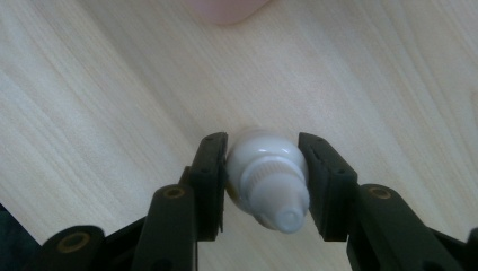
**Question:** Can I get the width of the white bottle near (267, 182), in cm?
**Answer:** A grasp on the white bottle near (267, 182) requires a jaw opening of about 2.8 cm.

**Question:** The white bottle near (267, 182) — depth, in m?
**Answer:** From where the picture was taken, the white bottle near (267, 182) is about 0.074 m away.

